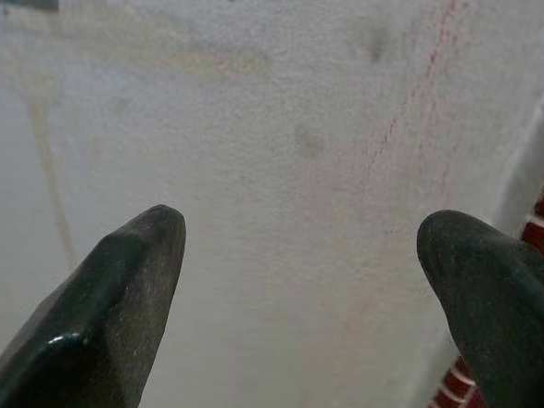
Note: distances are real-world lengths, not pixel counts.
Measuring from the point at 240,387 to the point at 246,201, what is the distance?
6.70 inches

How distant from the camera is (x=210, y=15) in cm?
18.3

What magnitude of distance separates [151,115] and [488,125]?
17.5 centimetres

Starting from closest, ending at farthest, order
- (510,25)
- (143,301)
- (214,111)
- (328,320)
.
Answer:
(143,301) → (510,25) → (214,111) → (328,320)

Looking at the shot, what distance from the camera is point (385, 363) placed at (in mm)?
261

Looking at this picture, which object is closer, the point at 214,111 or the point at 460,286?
the point at 460,286

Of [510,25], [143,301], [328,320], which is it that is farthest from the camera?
[328,320]

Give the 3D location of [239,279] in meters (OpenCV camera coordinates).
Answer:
(-0.022, 0.051, 0.255)

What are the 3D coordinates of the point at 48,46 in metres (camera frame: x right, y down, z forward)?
(-0.121, -0.085, 0.203)

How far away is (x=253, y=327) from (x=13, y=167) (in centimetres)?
19.6

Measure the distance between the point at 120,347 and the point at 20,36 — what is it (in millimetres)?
214

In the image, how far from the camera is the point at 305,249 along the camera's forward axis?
0.769ft

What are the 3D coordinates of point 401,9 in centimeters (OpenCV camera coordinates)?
(5.7, -8.6, 16.5)

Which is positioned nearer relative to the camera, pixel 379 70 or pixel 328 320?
pixel 379 70

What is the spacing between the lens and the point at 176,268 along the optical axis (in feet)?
0.303

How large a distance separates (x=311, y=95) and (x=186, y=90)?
2.65 inches

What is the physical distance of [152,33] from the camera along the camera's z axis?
0.627 feet

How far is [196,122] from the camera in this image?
0.209m

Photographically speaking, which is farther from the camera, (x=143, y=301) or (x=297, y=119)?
(x=297, y=119)

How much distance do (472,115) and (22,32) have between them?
0.778 ft

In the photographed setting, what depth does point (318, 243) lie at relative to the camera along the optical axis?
0.756 ft

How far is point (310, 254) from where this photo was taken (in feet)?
0.772

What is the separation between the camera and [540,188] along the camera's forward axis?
0.613 feet
